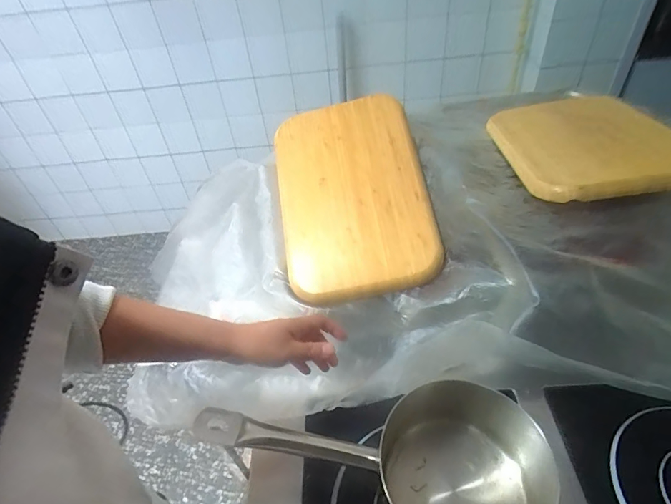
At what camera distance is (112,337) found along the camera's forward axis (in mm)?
425

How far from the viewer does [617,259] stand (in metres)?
0.527

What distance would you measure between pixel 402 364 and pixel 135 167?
1.740 m

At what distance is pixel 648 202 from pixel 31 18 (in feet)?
6.268

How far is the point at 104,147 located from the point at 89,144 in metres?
0.057

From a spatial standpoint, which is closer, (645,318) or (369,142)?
(645,318)

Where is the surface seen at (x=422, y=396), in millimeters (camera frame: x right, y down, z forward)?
(111, 184, 523)

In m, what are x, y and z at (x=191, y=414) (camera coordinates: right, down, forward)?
(-0.201, 0.227, 0.572)

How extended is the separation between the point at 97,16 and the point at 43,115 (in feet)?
1.702

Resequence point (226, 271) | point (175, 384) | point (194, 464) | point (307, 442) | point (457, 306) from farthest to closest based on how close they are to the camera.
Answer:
point (194, 464)
point (226, 271)
point (175, 384)
point (457, 306)
point (307, 442)

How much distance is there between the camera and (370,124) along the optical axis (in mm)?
685

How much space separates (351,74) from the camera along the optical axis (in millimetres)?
1579

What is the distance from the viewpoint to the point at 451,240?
60.7 cm

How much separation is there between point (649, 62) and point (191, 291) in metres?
1.836

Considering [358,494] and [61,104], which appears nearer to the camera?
[358,494]

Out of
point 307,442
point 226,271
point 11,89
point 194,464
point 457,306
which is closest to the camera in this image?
point 307,442

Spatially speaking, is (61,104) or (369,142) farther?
(61,104)

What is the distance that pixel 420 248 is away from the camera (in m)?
0.609

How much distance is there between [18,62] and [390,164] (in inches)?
67.00

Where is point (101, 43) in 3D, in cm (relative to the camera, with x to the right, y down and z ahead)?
(-86.2, -77.0, 151.7)

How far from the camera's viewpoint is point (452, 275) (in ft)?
1.934

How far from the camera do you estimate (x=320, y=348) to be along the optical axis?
1.557 feet

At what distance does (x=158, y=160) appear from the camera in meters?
1.831
